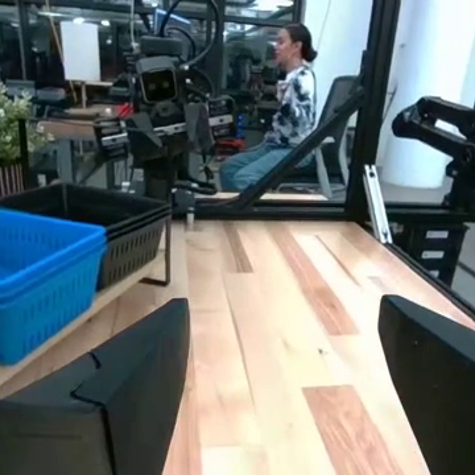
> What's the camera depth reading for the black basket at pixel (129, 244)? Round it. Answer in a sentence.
Relative to the camera, the black basket at pixel (129, 244) sits at a depth of 0.40 metres.
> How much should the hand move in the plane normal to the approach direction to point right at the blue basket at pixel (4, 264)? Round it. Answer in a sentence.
The in-plane displacement from the gripper axis to the blue basket at pixel (4, 264) amounts to 0.23 metres to the left and 0.10 metres down.
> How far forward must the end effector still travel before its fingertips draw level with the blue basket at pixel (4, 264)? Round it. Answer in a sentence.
To be level with the blue basket at pixel (4, 264), the gripper must still advance 0.26 metres.
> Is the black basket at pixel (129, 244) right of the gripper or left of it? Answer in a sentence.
The black basket at pixel (129, 244) lies to the gripper's left.
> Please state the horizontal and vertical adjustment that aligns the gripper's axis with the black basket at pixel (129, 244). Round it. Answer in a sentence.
The in-plane displacement from the gripper axis to the black basket at pixel (129, 244) amounts to 0.12 metres to the left and 0.08 metres down.
